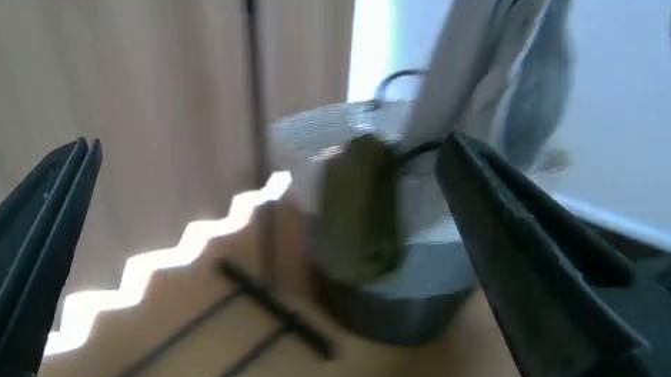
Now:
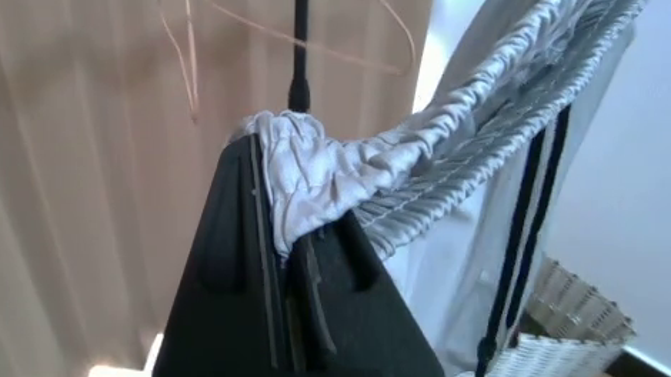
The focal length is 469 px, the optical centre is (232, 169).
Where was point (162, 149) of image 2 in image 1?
[116, 56]
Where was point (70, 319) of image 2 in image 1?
hidden
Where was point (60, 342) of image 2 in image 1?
hidden
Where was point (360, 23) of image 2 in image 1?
out of view
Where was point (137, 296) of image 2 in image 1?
[111, 212]
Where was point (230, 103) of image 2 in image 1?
[180, 5]
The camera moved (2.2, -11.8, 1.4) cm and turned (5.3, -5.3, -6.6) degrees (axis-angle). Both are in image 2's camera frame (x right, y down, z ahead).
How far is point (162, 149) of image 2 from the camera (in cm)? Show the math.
In image 1: (116, 56)
Lens distortion: small
Corrected for the turn = (116, 56) rotated by (-5.3, 5.3, 6.6) degrees = (173, 93)
Disparity in y = 93 - 149 = -56 px
Pixels from centre = 93 - 169 = -76 px
Depth = (focal length * move down - pixels from centre * move ahead) / disparity = (469 * (-11.8) - (-76) * 1.4) / (-56) = (-5534.2 - (-106.4)) / (-56) = -5427.8 / (-56) = 96.9 cm
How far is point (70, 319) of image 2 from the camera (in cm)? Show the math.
In image 1: hidden, so can't triangulate
Estimated depth: about 100.1 cm
